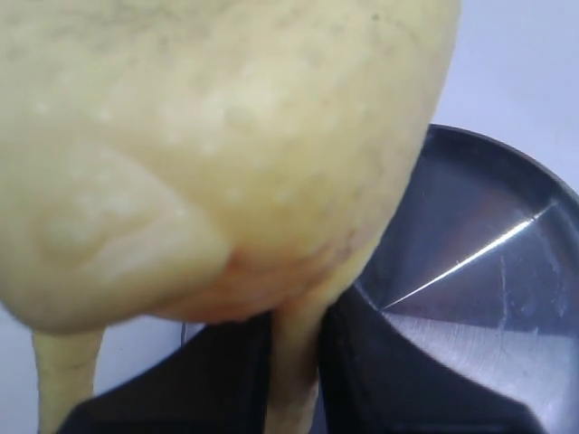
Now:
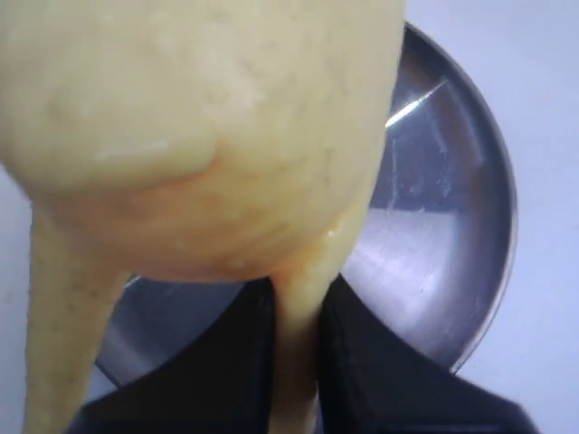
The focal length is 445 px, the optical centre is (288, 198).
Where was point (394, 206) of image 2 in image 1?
[506, 326]
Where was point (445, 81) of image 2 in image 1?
[555, 202]
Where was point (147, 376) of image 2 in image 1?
on the gripper
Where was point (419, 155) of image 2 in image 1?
[530, 273]
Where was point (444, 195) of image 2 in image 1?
[560, 315]
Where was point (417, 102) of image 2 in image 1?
[527, 222]
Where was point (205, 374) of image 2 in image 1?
on the gripper
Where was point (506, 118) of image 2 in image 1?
out of view
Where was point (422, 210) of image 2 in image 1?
[535, 331]
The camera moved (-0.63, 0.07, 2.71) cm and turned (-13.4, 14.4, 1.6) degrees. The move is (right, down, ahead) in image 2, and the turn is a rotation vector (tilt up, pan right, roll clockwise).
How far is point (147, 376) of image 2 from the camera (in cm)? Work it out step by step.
Same point in image 1: it moves with the camera, so can't triangulate
Estimated depth ≈ 6.6 cm
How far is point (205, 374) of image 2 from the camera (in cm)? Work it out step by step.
Same point in image 1: it moves with the camera, so can't triangulate
Estimated depth ≈ 6.6 cm
